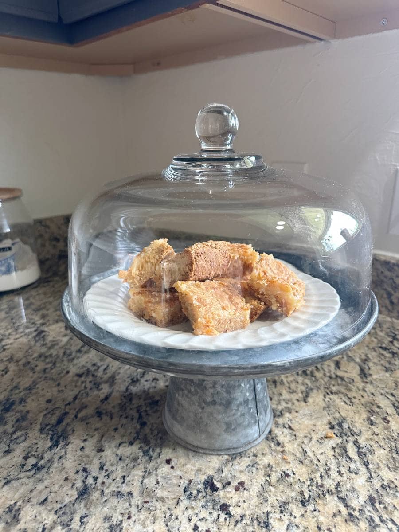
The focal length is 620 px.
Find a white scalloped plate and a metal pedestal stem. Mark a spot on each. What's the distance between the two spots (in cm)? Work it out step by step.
White scalloped plate: at (182, 337), depth ≈ 54.5 cm
Metal pedestal stem: at (218, 414), depth ≈ 59.8 cm
Gap across the image ≈ 8.7 cm
Depth gap = 59.8 - 54.5 = 5.3 cm
Distance = sqrt(gap across the image^2 + depth gap^2) = sqrt(8.7^2 + 5.3^2) = 10.2 cm
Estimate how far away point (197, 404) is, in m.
0.602
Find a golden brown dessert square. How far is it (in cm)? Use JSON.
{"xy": [209, 261], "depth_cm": 60.4}
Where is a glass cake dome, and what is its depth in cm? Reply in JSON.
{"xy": [199, 255], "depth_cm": 60.1}
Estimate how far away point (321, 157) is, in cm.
85.3
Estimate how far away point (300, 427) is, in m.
0.642
